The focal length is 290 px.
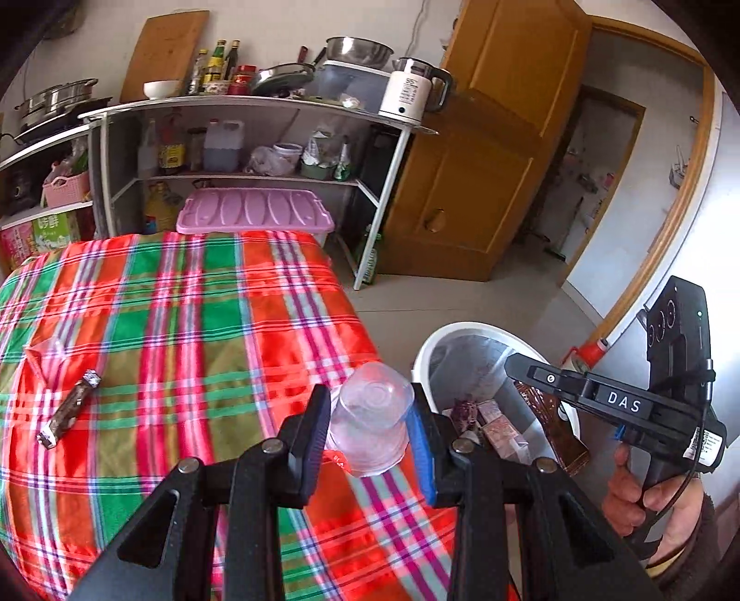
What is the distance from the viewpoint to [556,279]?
2.29m

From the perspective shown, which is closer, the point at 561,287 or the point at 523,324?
the point at 523,324

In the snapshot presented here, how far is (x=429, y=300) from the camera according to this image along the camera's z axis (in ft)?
4.38

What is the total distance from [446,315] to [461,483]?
1.27 metres

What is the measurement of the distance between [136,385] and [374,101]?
1117mm

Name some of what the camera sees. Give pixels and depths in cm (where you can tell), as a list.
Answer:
- clear plastic cup (370,423)
- checked tablecloth (185,324): 24.7 cm
- white bin (444,342): 35.0 cm
- cutting board (164,53)
- red lid (44,354)
- white kettle (412,88): 66.5 cm

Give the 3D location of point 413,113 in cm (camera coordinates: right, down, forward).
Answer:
(15.1, -65.1, 72.7)

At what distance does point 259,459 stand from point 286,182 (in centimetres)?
123.8

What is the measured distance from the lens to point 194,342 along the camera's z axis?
236mm

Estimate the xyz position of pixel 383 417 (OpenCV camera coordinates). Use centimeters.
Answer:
(0.7, 4.2, 11.6)

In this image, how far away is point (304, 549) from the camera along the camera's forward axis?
140 mm

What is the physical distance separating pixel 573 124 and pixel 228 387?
3.26 metres

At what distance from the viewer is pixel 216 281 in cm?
30.2

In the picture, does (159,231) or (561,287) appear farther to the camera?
(561,287)

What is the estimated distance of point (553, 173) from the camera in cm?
220.0

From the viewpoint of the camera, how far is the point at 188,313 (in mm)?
257

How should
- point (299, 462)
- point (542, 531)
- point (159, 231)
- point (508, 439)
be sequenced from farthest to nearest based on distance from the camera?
1. point (159, 231)
2. point (508, 439)
3. point (299, 462)
4. point (542, 531)

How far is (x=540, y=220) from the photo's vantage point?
2.59 meters
